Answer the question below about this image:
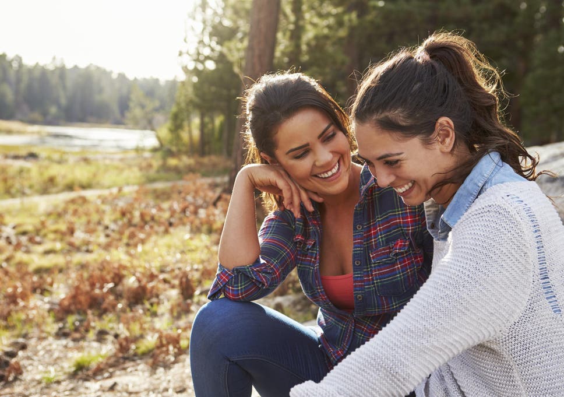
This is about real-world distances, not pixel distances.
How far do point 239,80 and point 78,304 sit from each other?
1350 centimetres

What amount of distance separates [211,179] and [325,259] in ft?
42.5

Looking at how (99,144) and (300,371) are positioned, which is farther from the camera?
(99,144)

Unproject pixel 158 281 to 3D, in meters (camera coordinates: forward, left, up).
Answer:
(5.56, 1.30, -0.88)

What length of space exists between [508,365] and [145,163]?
23126 millimetres

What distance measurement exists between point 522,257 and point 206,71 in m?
19.0

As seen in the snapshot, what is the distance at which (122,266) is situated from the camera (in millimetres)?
5871

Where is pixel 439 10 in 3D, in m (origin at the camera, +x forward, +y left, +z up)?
(14.53, -4.31, 5.15)

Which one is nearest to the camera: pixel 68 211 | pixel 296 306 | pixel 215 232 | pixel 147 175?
pixel 296 306

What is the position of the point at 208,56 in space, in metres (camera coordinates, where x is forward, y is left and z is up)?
(19.50, 2.72, 5.22)

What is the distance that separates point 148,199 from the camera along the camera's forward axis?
11.1 metres

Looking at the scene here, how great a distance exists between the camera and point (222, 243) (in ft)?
7.74

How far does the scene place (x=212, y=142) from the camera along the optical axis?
26594 mm

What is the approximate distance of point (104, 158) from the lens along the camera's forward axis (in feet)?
97.0

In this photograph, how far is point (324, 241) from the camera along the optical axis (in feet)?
7.78

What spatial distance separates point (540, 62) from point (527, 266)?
14453mm

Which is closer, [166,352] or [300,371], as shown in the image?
[300,371]

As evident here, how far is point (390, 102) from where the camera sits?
5.30ft

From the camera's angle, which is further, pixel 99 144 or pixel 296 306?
pixel 99 144

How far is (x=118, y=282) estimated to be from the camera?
18.6ft

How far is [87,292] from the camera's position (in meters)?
5.27

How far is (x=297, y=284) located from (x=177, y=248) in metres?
2.52

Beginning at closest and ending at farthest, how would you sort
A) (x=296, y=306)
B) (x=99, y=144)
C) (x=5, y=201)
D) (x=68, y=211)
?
(x=296, y=306) < (x=68, y=211) < (x=5, y=201) < (x=99, y=144)
